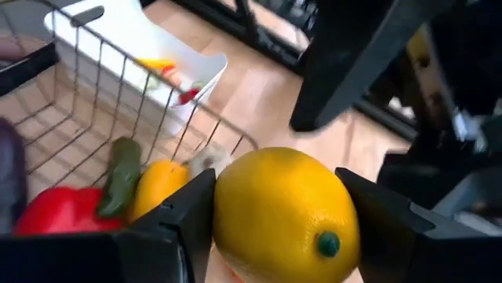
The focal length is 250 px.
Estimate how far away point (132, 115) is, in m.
0.33
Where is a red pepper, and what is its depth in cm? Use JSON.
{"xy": [59, 211], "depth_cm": 21.0}
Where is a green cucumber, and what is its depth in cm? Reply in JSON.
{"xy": [119, 174], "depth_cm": 24.4}
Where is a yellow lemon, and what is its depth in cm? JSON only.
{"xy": [284, 214], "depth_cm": 7.3}
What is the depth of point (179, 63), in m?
0.43
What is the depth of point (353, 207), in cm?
8.2
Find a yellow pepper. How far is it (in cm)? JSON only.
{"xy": [159, 187], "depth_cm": 25.2}
